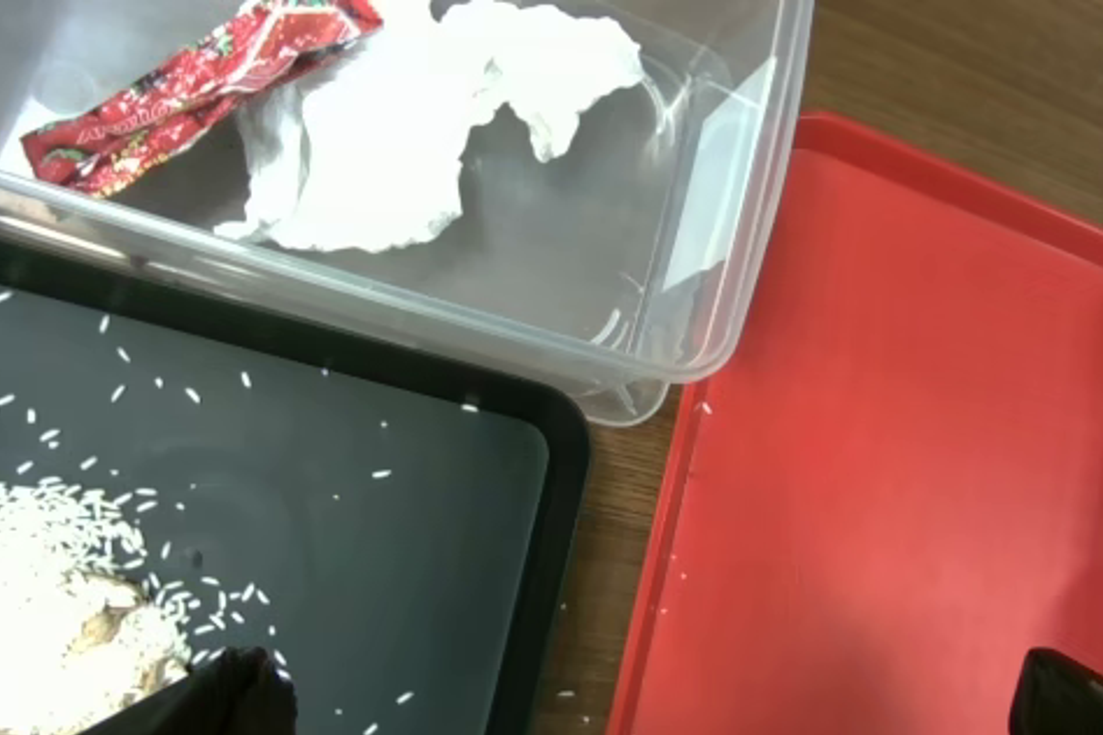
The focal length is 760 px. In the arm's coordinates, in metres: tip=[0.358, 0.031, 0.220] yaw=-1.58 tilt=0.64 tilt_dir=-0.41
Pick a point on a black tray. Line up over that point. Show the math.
Black tray: pixel (406, 566)
Spot straight below the gripper: (498, 568)
Error right in the image: about -0.037 m
Error up in the image: about 0.002 m
Image right, in the arm's axes = (cos(yaw), sin(yaw)) = (cos(-1.58), sin(-1.58)) = (-0.009, -1.000)
Image up, in the arm's axes = (-sin(yaw), cos(yaw)) = (1.000, -0.009)
Move = error right * image right + error up * image up = -0.037 * (-0.009, -1.000) + 0.002 * (1.000, -0.009) = (0.002, 0.037) m
New position = tip + move = (0.358, 0.031) + (0.002, 0.037) = (0.360, 0.068) m
Distance to move = sqrt(0.002^2 + 0.037^2) = 0.037 m
Lined up to begin with (within 0.02 m)? 0.037 >= 0.02, so no
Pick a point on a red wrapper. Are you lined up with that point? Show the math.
Red wrapper: pixel (96, 150)
Spot straight below the gripper: (498, 568)
Error right in the image: about -0.148 m
Error up in the image: about 0.149 m
Image right, in the arm's axes = (cos(yaw), sin(yaw)) = (cos(-1.58), sin(-1.58)) = (-0.009, -1.000)
Image up, in the arm's axes = (-sin(yaw), cos(yaw)) = (1.000, -0.009)
Move = error right * image right + error up * image up = -0.148 * (-0.009, -1.000) + 0.149 * (1.000, -0.009) = (0.150, 0.147) m
New position = tip + move = (0.358, 0.031) + (0.150, 0.147) = (0.508, 0.178) m
Distance to move = sqrt(0.150^2 + 0.147^2) = 0.210 m
Lined up (within 0.02 m)? 0.210 >= 0.02, so no
